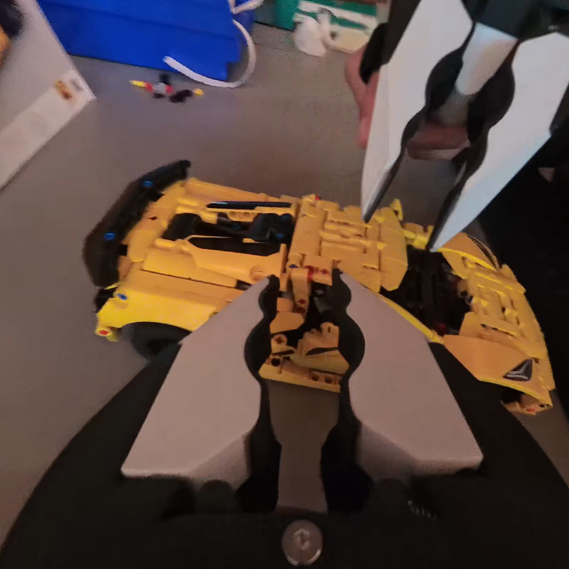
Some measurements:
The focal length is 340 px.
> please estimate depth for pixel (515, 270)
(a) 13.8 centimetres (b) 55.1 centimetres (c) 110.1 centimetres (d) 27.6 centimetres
d
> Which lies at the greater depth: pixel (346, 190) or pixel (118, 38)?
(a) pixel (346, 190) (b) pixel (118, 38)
b
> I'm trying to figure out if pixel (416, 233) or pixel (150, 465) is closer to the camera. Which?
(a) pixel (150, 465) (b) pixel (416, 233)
a
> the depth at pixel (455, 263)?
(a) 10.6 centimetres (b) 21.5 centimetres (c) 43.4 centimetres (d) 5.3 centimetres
b
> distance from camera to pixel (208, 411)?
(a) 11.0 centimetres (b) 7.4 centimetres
b
